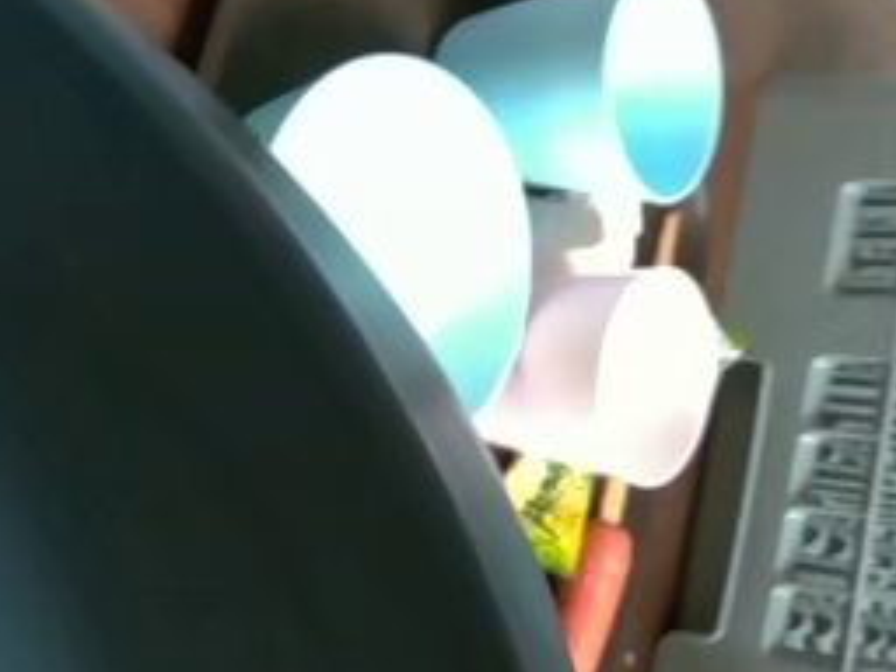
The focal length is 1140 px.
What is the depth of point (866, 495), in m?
0.56
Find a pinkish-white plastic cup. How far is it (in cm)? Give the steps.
Pixel: (600, 407)
Opposite edges: (577, 467), (636, 269)
Size in the image = √((636 − 577)² + (467 − 269)²) = 207 px
Actual size ≈ 6.9 cm
Depth = focal length × actual size / size in the image = 1140 × 6.9 / 207 = 38.0 cm
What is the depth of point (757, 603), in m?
0.57
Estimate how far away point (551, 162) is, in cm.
37.9
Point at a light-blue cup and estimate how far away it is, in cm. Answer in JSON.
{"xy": [593, 57], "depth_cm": 35.2}
